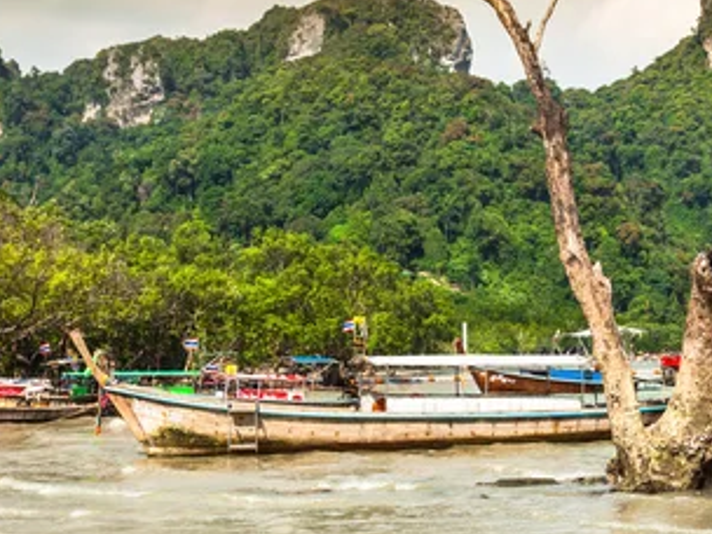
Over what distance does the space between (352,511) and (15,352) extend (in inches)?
1638

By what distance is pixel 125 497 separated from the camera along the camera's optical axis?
22.4m

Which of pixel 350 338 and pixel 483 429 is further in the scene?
pixel 350 338

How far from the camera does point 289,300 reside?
70925 millimetres

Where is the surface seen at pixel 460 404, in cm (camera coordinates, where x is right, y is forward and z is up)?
(242, 3191, -318)

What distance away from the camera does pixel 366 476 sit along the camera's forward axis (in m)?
25.2

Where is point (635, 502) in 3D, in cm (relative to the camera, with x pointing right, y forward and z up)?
(395, 1932, -333)

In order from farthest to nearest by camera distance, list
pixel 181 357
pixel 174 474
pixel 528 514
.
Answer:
1. pixel 181 357
2. pixel 174 474
3. pixel 528 514

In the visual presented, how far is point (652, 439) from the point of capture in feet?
65.2

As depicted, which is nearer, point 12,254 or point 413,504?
point 413,504

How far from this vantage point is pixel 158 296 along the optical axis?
203 feet

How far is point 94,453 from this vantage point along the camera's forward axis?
32284 mm

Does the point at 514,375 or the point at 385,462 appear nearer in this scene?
the point at 385,462

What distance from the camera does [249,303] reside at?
68.2 m

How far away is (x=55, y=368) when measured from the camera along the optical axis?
6204 cm

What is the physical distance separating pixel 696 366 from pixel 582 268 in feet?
8.52

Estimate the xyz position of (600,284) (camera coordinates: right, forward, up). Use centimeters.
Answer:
(370, 2066, -27)

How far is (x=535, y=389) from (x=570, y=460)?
16569 millimetres

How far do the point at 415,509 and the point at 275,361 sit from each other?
43836 millimetres

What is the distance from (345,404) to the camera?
32.9m

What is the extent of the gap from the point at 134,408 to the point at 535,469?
29.0ft

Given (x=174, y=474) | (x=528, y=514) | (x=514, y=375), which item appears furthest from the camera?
(x=514, y=375)

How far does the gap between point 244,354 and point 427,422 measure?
1495 inches
